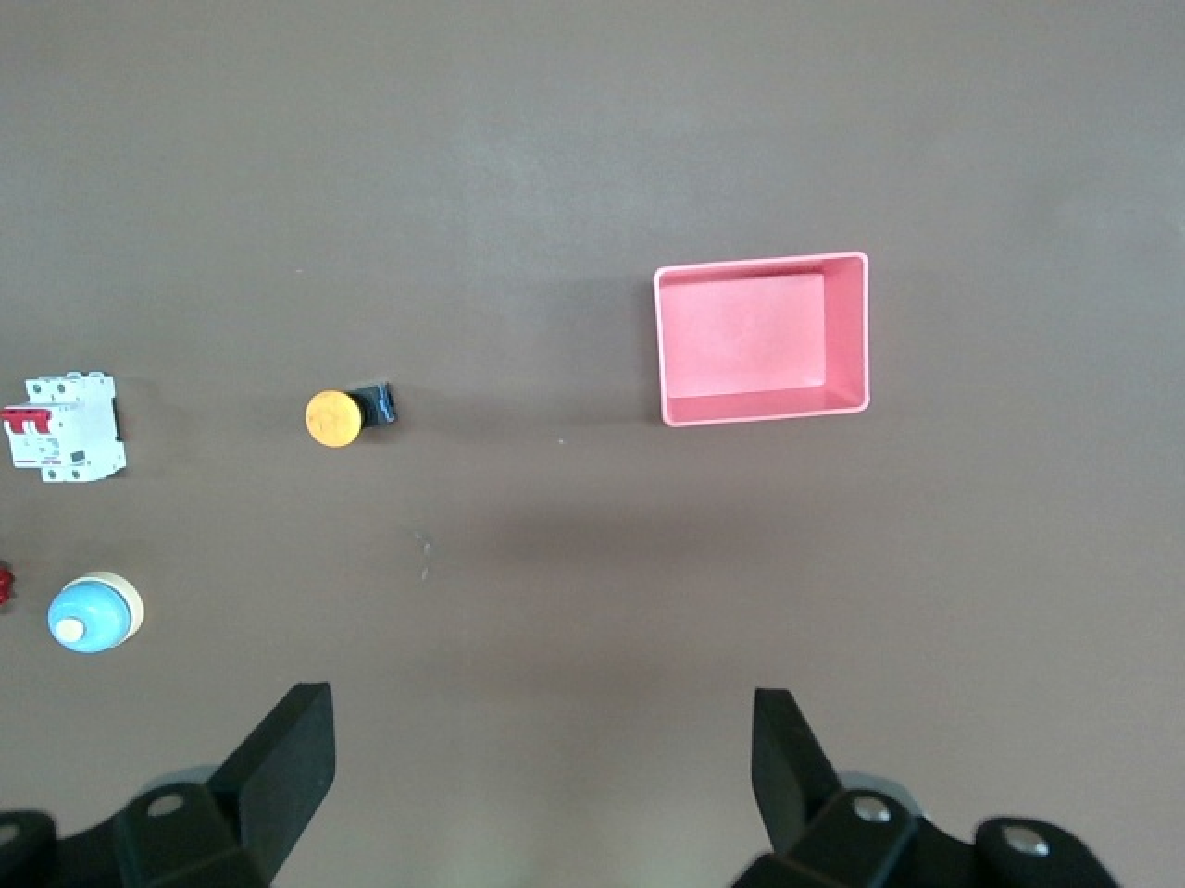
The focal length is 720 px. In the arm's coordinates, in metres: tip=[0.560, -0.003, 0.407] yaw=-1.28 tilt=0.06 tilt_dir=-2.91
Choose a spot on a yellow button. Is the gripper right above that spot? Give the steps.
Yellow button: pixel (337, 415)
Going straight down, the gripper lands at: (580, 429)
Offset right in the image ≈ -0.164 m
Offset up in the image ≈ 0.023 m
Image right, in the arm's axes = (cos(yaw), sin(yaw)) = (cos(-1.28), sin(-1.28)) = (0.287, -0.958)
Image up, in the arm's axes = (-sin(yaw), cos(yaw)) = (0.958, 0.287)
Move = offset right × image right + offset up × image up = -0.164 × (0.287, -0.958) + 0.023 × (0.958, 0.287) = (-0.025, 0.164) m
Target = tip + move = (0.560, -0.003) + (-0.025, 0.164) = (0.535, 0.161) m
Length of the move = √((-0.025)² + 0.164²) = 0.166 m
Lined up (within 0.02 m)? 0.166 ≥ 0.02, so no
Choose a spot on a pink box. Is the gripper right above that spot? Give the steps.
Pink box: pixel (761, 339)
Going straight down, the gripper lands at: (580, 429)
Offset right in the image ≈ 0.141 m
Offset up in the image ≈ 0.070 m
Image right, in the arm's axes = (cos(yaw), sin(yaw)) = (cos(-1.28), sin(-1.28)) = (0.287, -0.958)
Image up, in the arm's axes = (-sin(yaw), cos(yaw)) = (0.958, 0.287)
Move = offset right × image right + offset up × image up = 0.141 × (0.287, -0.958) + 0.070 × (0.958, 0.287) = (0.108, -0.115) m
Target = tip + move = (0.560, -0.003) + (0.108, -0.115) = (0.668, -0.118) m
Length of the move = √(0.108² + (-0.115)²) = 0.158 m
Lined up (within 0.02 m)? 0.158 ≥ 0.02, so no
